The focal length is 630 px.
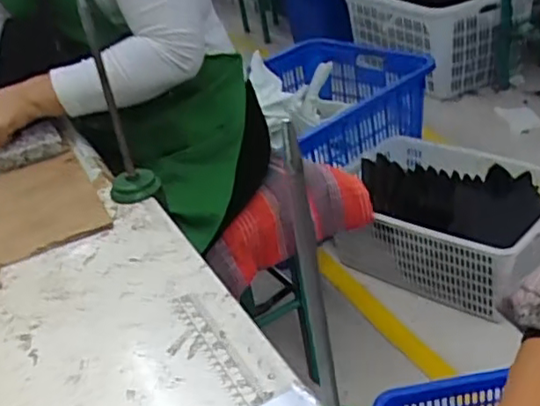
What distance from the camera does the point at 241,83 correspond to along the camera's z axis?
1.039m

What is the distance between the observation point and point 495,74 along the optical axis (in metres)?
2.619

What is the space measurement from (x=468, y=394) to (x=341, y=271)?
577mm

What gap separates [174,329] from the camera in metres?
0.547

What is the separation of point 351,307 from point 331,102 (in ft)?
2.427

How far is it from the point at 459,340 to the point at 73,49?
1.063m

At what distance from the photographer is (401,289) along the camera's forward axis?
153.4cm

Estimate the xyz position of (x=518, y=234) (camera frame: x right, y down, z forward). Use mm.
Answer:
(543, 69, 1340)

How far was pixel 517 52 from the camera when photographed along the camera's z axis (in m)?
2.685

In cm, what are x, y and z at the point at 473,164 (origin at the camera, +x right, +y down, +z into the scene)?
(54.5, -10.4, 165.5)

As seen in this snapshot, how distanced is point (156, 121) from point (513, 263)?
841 mm

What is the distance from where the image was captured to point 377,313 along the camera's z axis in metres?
1.547

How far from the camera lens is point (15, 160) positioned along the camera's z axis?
0.875 meters

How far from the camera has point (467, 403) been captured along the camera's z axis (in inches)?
41.35

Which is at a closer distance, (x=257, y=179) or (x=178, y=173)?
(x=178, y=173)

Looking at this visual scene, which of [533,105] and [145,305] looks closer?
[145,305]

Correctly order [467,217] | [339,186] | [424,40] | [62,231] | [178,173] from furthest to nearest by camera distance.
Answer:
[424,40] → [467,217] → [339,186] → [178,173] → [62,231]

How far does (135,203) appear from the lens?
74.9cm

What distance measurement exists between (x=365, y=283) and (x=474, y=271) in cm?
28.6

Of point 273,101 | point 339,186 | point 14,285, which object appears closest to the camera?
point 14,285

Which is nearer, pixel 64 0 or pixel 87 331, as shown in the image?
pixel 87 331

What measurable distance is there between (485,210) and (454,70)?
1270mm

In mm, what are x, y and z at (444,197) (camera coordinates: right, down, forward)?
(478, -15, 1692)
